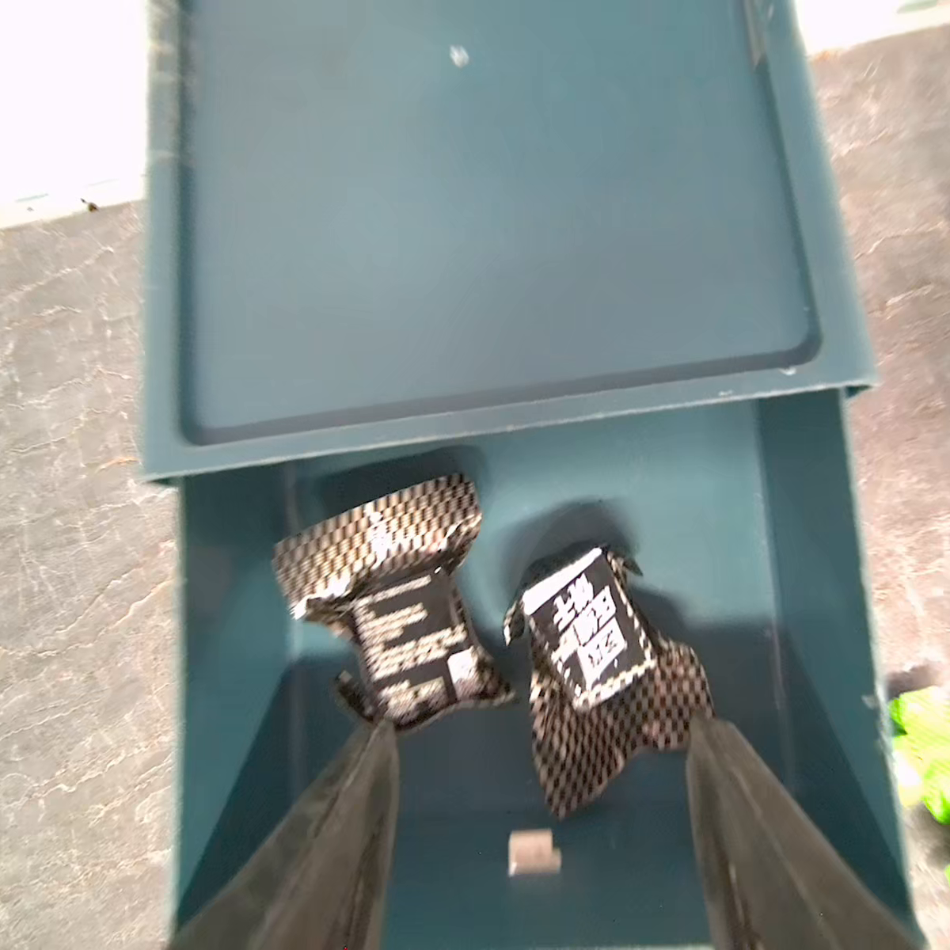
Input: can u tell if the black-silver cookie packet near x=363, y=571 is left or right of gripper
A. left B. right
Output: A.
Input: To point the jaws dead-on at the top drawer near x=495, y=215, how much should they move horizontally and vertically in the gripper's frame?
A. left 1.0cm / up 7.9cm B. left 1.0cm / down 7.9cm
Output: A.
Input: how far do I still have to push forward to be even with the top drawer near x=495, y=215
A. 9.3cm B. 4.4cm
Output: A.
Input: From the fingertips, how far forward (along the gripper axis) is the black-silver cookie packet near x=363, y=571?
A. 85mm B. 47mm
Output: A.
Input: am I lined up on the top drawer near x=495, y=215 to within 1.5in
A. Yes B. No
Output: B.
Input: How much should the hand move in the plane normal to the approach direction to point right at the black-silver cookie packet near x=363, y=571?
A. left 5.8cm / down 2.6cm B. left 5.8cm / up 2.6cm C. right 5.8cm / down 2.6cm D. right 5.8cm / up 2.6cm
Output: A.
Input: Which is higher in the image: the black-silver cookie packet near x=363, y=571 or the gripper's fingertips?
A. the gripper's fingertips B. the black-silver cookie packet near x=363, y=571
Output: B.
